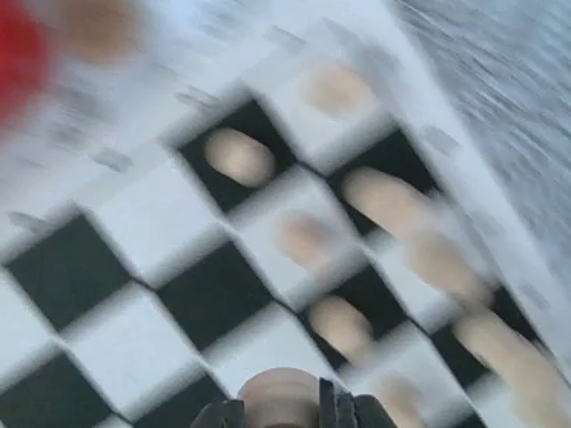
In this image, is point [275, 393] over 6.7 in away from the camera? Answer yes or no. no
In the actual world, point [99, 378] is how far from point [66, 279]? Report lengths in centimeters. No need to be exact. about 4 cm
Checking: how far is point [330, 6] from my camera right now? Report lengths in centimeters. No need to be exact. about 23 cm
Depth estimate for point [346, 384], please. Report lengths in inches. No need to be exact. about 10 in
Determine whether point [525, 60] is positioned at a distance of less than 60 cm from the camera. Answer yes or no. yes
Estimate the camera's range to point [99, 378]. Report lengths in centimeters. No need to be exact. about 24 cm
